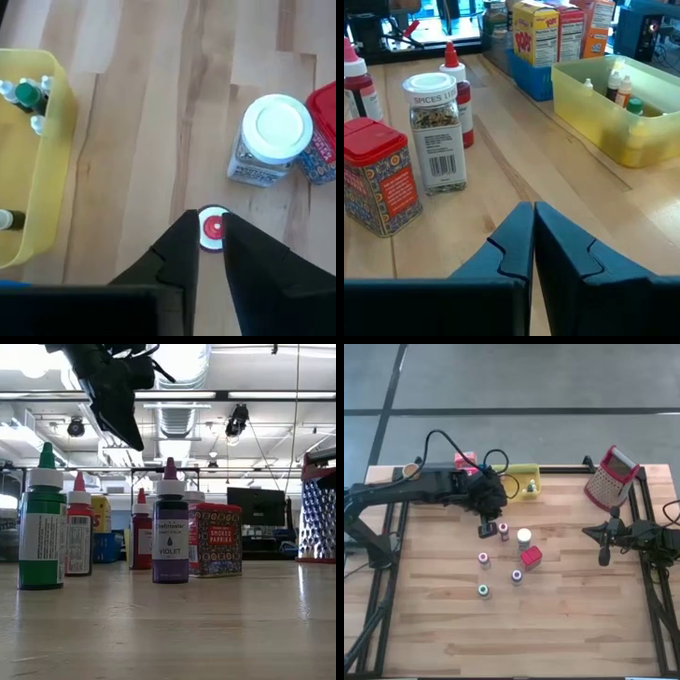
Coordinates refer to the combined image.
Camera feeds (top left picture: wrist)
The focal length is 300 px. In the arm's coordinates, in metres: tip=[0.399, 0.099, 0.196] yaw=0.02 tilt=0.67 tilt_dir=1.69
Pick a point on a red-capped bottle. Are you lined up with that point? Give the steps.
Red-capped bottle: at (213, 230)
Spot straight below the gripper: (210, 252)
Error right in the image ≈ 0.002 m
Error up in the image ≈ 0.008 m
Image right, in the arm's axes = (cos(yaw), sin(yaw)) = (cos(0.02), sin(0.02)) = (1.000, 0.020)
Image up, in the arm's axes = (-sin(yaw), cos(yaw)) = (-0.020, 1.000)
Move = error right × image right + error up × image up = 0.002 × (1.000, 0.020) + 0.008 × (-0.020, 1.000) = (0.002, 0.008) m
New position = tip + move = (0.399, 0.099) + (0.002, 0.008) = (0.401, 0.107) m
Distance to move = √(0.002² + 0.008²) = 0.008 m
Lined up (within 0.02 m)? 0.008 < 0.02, so yes
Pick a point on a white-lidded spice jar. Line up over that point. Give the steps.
White-lidded spice jar: at (272, 140)
Spot straight below the gripper: (210, 252)
Error right in the image ≈ 0.041 m
Error up in the image ≈ 0.062 m
Image right, in the arm's axes = (cos(yaw), sin(yaw)) = (cos(0.02), sin(0.02)) = (1.000, 0.020)
Image up, in the arm's axes = (-sin(yaw), cos(yaw)) = (-0.020, 1.000)
Move = error right × image right + error up × image up = 0.041 × (1.000, 0.020) + 0.062 × (-0.020, 1.000) = (0.040, 0.063) m
New position = tip + move = (0.399, 0.099) + (0.040, 0.063) = (0.439, 0.162) m
Distance to move = √(0.040² + 0.063²) = 0.075 m
Lined up before moving (within 0.02 m)? 0.075 ≥ 0.02, so no
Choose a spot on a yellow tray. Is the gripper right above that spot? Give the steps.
Yellow tray: at (54, 140)
Spot straight below the gripper: (210, 252)
Error right in the image ≈ -0.136 m
Error up in the image ≈ 0.095 m
Image right, in the arm's axes = (cos(yaw), sin(yaw)) = (cos(0.02), sin(0.02)) = (1.000, 0.020)
Image up, in the arm's axes = (-sin(yaw), cos(yaw)) = (-0.020, 1.000)
Move = error right × image right + error up × image up = -0.136 × (1.000, 0.020) + 0.095 × (-0.020, 1.000) = (-0.138, 0.092) m
New position = tip + move = (0.399, 0.099) + (-0.138, 0.092) = (0.261, 0.191) m
Distance to move = √((-0.138)² + 0.092²) = 0.166 m
Lined up (within 0.02 m)? 0.166 ≥ 0.02, so no
